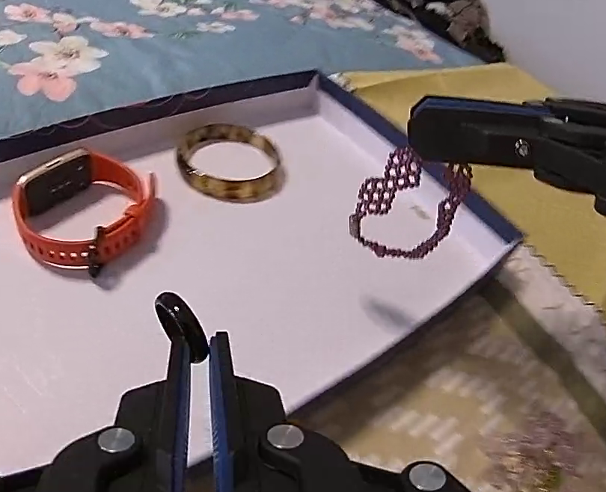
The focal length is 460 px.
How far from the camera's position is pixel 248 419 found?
90 millimetres

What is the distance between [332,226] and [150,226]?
0.321 ft

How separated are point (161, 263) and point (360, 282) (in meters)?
0.10

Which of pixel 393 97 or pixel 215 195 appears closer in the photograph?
pixel 215 195

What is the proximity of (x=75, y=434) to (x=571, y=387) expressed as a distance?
9.58 inches

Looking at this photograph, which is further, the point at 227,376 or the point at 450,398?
the point at 450,398

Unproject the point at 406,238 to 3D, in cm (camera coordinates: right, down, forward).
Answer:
(6.0, -0.4, 26.1)

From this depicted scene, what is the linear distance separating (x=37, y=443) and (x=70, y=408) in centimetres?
1.9

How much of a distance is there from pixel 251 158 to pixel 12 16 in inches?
21.88

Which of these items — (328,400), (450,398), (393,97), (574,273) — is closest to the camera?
(328,400)

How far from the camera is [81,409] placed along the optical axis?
15.0 cm

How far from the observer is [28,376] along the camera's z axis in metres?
0.15

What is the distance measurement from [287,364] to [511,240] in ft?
0.48

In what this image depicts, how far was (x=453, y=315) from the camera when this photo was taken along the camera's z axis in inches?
9.09

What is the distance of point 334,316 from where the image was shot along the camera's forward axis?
0.693 feet

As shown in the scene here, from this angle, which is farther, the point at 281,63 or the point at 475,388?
the point at 281,63

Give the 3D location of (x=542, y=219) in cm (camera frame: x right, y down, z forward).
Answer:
(18.3, -1.8, 31.5)

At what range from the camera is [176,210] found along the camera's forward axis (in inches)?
9.15

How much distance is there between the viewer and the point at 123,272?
0.648 feet

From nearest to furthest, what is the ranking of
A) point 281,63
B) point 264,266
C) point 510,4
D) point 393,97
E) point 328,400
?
1. point 328,400
2. point 264,266
3. point 393,97
4. point 281,63
5. point 510,4

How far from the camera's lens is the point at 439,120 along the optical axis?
0.15 metres

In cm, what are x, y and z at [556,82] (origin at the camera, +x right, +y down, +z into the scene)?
(97.9, -57.2, 144.9)

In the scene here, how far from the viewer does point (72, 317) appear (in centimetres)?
17.5
